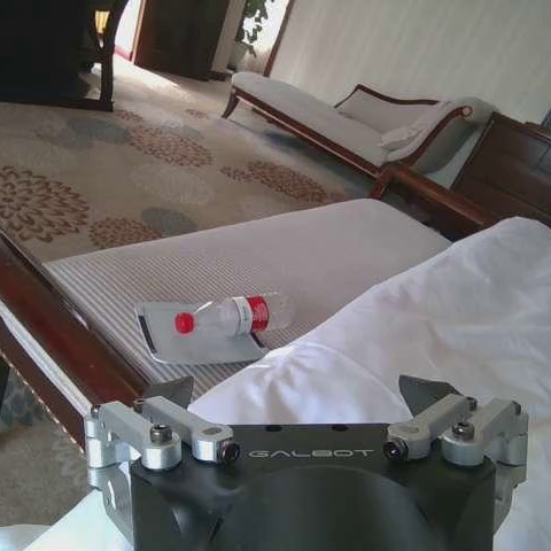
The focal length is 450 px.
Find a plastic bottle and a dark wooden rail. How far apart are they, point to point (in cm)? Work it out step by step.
Plastic bottle: at (231, 316), depth ~ 72.2 cm
Dark wooden rail: at (31, 303), depth ~ 47.3 cm
Offset in the image plane ~ 19.0 cm
Depth offset = 72.2 - 47.3 = 24.9 cm
Total distance = sqrt(offset in the image plane**2 + depth offset**2) = sqrt(19.0**2 + 24.9**2) = 31.3 cm
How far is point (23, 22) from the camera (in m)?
2.520
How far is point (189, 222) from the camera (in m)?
2.038
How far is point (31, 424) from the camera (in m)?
0.995
